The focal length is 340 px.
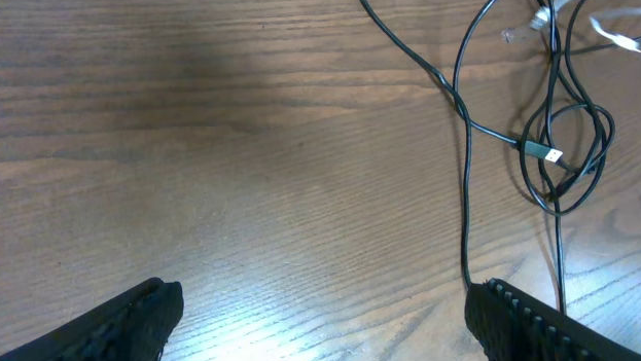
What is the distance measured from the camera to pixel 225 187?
0.245m

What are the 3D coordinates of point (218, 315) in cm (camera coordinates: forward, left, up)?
(23.2, 7.1, -9.3)

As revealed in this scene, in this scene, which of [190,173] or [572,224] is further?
[572,224]

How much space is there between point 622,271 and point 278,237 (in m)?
0.403

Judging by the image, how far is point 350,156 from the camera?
0.281 m

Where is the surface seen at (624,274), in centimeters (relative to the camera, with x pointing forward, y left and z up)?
(37.4, -34.9, -10.8)

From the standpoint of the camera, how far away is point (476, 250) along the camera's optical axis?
1.019 ft

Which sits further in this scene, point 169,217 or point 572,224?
point 572,224

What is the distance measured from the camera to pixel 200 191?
9.41 inches

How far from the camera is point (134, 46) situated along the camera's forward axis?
0.781 ft

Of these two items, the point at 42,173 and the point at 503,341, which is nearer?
the point at 503,341

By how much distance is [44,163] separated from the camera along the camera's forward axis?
21.1 centimetres

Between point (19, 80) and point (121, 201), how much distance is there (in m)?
0.098

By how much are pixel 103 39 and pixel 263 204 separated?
0.160 meters

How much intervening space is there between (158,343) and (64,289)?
0.513 ft

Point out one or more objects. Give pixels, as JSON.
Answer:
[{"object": "black cables", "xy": [467, 149]}]

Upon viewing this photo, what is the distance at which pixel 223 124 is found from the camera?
0.251 meters

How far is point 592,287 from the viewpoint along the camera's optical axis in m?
0.354
